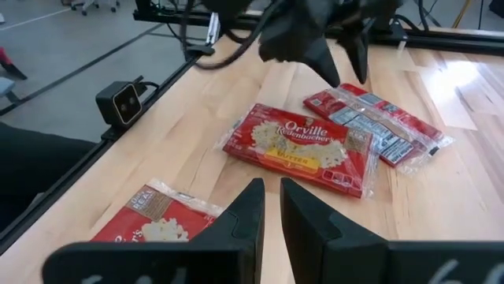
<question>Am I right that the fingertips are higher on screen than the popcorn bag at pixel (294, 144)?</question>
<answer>no</answer>
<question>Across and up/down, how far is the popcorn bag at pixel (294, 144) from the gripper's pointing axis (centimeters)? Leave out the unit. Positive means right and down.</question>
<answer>[4.4, 5.5]</answer>
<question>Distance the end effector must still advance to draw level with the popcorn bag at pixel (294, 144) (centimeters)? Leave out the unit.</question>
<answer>19.6</answer>
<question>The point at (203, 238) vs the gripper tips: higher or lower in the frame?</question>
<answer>lower</answer>
